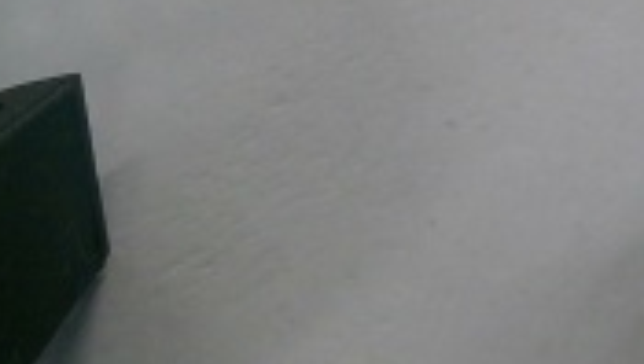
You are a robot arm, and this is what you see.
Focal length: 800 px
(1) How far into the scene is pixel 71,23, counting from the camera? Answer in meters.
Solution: Depth: 0.115 meters.
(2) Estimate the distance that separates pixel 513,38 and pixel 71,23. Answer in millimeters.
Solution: 61 millimeters
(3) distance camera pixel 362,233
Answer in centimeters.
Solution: About 10.0 centimeters from the camera.
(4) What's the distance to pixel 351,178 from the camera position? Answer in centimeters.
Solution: Estimated at 10.3 centimeters.
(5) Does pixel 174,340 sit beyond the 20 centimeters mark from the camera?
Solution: No.
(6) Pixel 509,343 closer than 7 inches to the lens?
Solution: Yes.
